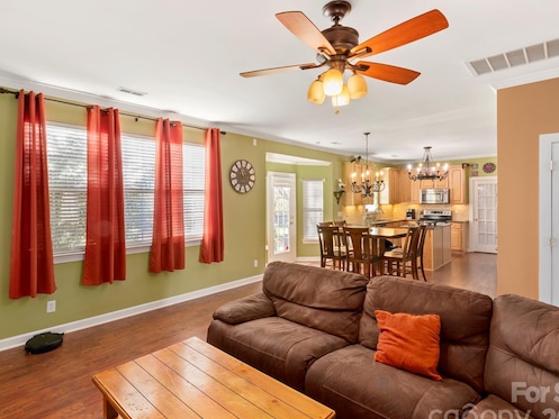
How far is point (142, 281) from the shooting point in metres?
4.05

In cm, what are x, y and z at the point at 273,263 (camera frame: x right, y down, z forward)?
(-6, 54, 307)

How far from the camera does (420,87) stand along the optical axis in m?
3.45

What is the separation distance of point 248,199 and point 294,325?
323cm

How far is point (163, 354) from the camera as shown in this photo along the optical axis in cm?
196

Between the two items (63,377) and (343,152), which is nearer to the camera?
(63,377)

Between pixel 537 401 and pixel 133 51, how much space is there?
346cm

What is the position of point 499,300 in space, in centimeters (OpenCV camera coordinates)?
(129, 54, 186)

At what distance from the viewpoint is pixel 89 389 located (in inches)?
93.6

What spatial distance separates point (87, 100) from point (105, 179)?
0.95 meters

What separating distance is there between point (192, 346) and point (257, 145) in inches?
163

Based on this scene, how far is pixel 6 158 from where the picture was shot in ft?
9.80

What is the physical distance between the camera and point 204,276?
4.81 m

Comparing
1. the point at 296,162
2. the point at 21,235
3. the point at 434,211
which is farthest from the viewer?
the point at 434,211

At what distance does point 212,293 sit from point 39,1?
4.07m

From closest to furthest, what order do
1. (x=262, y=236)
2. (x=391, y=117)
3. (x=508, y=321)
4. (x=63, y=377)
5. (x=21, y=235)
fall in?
(x=508, y=321) < (x=63, y=377) < (x=21, y=235) < (x=391, y=117) < (x=262, y=236)

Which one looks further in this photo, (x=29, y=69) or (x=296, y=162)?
(x=296, y=162)

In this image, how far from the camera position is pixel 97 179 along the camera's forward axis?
3.50m

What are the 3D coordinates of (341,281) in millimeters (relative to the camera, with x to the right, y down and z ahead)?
(492, 578, 2477)

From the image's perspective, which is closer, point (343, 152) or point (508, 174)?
point (508, 174)

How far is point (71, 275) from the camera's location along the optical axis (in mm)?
3432

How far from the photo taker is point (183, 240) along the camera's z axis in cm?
436

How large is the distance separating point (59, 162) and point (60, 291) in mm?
1455
